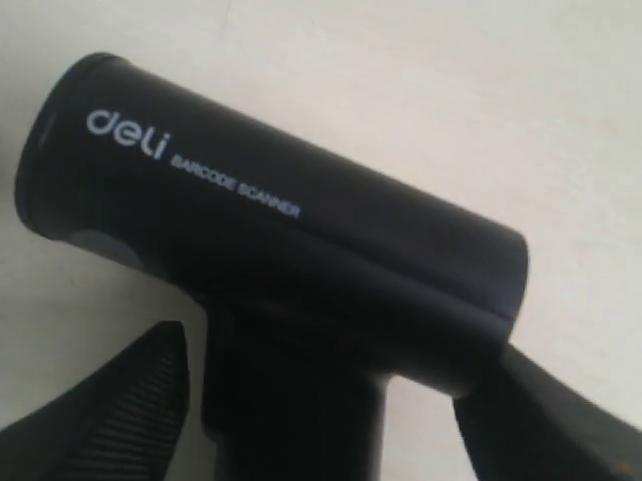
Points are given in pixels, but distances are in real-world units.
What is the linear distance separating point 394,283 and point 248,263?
0.027m

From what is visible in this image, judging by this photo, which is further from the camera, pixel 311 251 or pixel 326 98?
pixel 326 98

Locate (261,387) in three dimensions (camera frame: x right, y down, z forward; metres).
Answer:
(-0.013, 0.036, 0.108)

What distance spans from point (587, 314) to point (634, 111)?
74mm

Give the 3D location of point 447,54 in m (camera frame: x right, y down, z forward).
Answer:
(0.045, -0.059, 0.174)

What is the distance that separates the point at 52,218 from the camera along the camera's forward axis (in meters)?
0.093

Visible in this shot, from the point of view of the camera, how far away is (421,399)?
147 millimetres

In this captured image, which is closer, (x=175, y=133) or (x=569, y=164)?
(x=175, y=133)

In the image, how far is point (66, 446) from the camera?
6.8cm

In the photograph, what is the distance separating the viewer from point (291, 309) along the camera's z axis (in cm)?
9.2

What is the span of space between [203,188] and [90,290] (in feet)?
0.269

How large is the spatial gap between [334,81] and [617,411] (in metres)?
0.136

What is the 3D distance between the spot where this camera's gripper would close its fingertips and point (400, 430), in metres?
0.045

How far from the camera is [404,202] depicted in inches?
3.77

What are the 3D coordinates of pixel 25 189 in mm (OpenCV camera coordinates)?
(-53, -6, 90)

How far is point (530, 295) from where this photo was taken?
15.7 cm

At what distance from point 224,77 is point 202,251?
94 millimetres

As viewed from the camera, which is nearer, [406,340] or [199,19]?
[406,340]

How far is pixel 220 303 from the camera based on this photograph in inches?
4.03

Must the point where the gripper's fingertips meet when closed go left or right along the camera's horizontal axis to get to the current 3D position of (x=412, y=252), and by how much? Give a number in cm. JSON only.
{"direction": "right", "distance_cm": 1.8}

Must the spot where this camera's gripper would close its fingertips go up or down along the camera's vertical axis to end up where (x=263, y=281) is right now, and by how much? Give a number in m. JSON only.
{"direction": "up", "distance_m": 0.021}

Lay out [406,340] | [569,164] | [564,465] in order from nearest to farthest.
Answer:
[564,465] < [406,340] < [569,164]

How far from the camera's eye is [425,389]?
14.8 cm

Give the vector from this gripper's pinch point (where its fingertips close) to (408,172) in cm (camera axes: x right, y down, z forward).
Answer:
(3.0, -4.8, 4.3)

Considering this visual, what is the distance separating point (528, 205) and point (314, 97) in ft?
0.260

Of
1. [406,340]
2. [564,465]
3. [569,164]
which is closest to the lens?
[564,465]

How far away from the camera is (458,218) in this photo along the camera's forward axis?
97 mm
